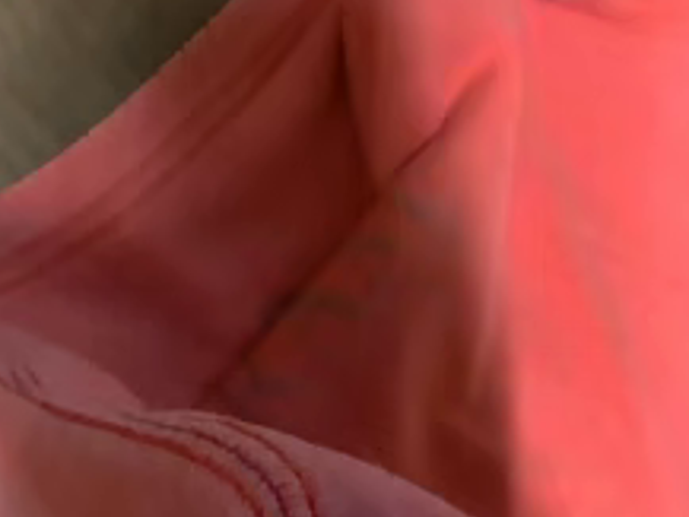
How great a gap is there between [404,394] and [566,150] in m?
0.100

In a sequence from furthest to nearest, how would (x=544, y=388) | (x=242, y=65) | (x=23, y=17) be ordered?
1. (x=544, y=388)
2. (x=242, y=65)
3. (x=23, y=17)

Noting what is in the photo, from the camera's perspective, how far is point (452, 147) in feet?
0.934

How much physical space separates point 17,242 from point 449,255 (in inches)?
4.55

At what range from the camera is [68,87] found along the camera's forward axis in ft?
0.859

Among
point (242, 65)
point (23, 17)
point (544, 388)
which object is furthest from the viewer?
point (544, 388)

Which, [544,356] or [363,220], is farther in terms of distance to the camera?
[544,356]

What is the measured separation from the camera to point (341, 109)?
291mm

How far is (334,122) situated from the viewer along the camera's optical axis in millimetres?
290

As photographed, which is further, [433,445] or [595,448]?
[595,448]

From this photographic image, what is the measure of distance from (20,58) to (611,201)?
18.9cm

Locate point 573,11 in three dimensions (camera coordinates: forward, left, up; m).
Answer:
(0.323, -0.068, 0.075)

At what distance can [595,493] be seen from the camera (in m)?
0.332

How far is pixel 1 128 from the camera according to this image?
0.833 ft

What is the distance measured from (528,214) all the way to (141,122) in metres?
0.124

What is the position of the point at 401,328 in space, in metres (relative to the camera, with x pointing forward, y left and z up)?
(0.283, -0.015, -0.019)

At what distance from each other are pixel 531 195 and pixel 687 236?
0.213ft

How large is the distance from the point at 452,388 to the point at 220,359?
67 millimetres

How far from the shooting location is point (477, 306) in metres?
0.292

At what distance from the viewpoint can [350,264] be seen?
285mm

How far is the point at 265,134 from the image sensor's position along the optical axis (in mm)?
280

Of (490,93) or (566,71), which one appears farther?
(566,71)

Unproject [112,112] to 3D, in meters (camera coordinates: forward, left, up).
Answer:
(0.267, 0.061, 0.038)
